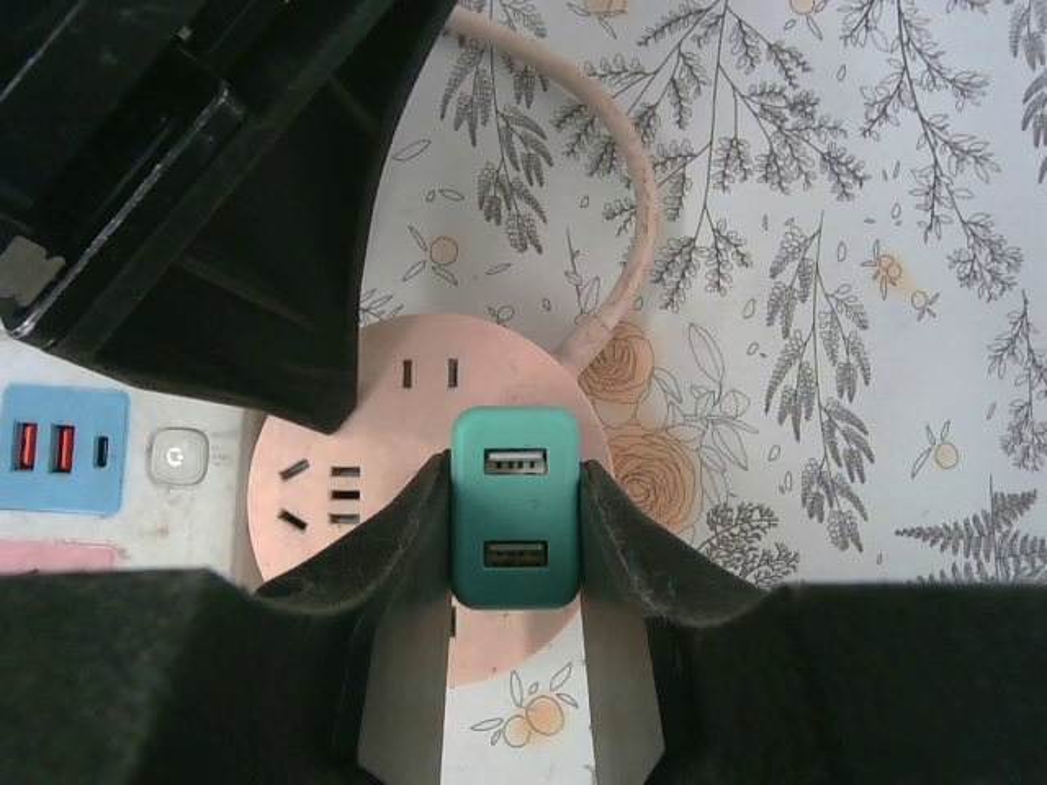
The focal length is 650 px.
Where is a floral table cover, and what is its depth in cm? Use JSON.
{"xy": [851, 246], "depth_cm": 21.4}
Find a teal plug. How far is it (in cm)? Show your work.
Pixel: (516, 507)
Opposite edges: (515, 406), (515, 609)
Size in pixels = 609 - 406 = 203 px
Physical size ≈ 4.0 cm
Distance from the camera = focal length · physical size / size in pixels = 650 · 4.0 / 203 = 12.8 cm
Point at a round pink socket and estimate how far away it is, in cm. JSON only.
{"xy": [336, 491], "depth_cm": 17.8}
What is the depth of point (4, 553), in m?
0.171
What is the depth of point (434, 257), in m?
0.209
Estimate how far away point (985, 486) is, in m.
0.212
